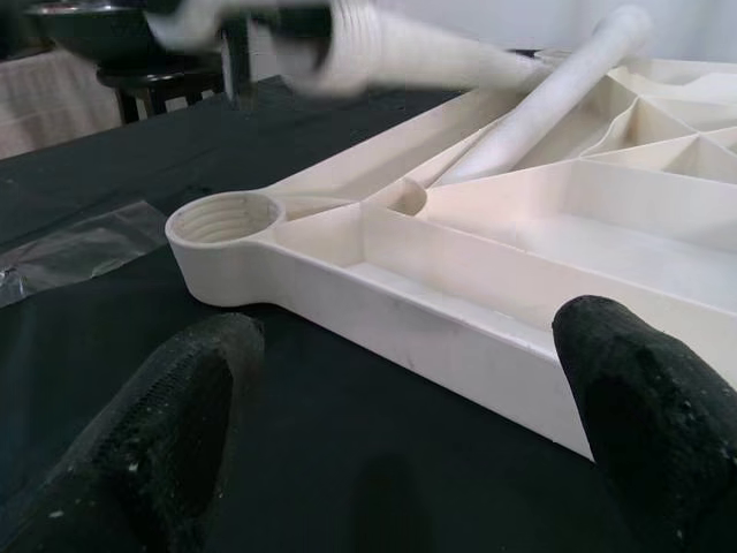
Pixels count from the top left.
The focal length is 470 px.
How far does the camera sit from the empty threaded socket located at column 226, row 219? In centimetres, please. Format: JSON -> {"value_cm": 22.3}
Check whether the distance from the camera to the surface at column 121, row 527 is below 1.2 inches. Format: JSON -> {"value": false}
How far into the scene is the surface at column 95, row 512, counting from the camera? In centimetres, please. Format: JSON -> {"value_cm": 5.5}
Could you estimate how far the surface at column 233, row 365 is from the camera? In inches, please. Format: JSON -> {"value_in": 3.3}
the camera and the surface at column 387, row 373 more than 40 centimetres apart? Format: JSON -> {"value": false}
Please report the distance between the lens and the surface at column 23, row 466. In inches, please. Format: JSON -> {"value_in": 6.0}
